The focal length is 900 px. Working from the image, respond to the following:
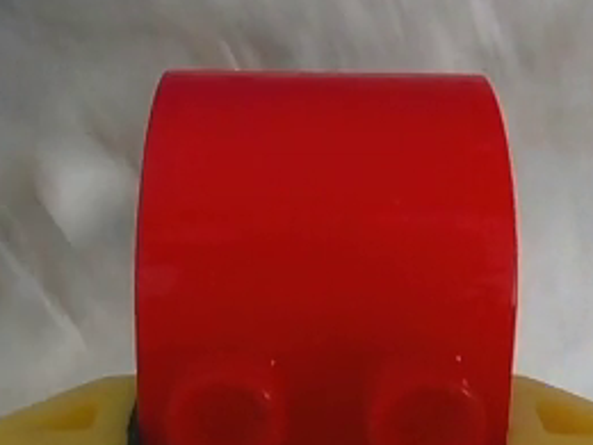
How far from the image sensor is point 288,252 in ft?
0.237

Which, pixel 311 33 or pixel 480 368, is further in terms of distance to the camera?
pixel 311 33

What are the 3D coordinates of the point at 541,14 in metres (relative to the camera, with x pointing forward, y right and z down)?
(0.216, 0.061, -0.051)

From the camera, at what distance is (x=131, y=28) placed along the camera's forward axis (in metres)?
0.213

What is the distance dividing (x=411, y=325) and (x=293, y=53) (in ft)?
0.491

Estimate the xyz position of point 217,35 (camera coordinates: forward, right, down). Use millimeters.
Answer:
(213, -19, -45)

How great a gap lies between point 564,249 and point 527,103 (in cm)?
3.6

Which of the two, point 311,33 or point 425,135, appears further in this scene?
point 311,33

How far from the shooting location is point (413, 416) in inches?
2.88

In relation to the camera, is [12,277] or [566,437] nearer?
[566,437]

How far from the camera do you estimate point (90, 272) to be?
21.3 centimetres

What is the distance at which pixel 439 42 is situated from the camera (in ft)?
0.705

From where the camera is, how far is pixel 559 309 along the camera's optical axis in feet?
0.708

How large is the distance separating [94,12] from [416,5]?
0.078 metres

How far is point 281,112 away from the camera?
7.8 cm

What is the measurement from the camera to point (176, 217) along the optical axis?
7.2 cm

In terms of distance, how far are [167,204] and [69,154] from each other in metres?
0.147

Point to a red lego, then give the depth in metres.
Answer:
(327, 256), 0.072 metres
